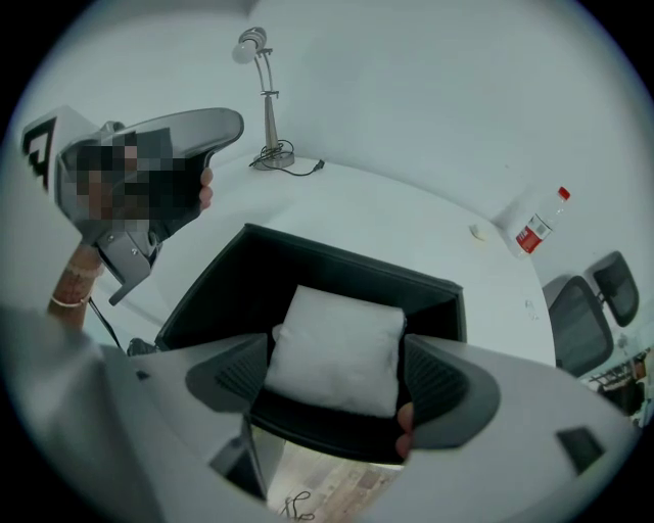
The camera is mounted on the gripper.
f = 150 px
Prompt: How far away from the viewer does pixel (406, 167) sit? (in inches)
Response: About 16.4 in from the camera.

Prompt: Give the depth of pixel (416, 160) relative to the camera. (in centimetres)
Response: The camera is 38.7 cm from pixel (416, 160).

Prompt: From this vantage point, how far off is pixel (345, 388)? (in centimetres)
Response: 8.4 cm, roughly.

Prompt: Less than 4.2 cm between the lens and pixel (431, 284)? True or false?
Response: false

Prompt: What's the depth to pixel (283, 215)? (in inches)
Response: Roughly 11.8 in from the viewpoint.

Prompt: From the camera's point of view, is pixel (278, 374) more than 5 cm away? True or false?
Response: true

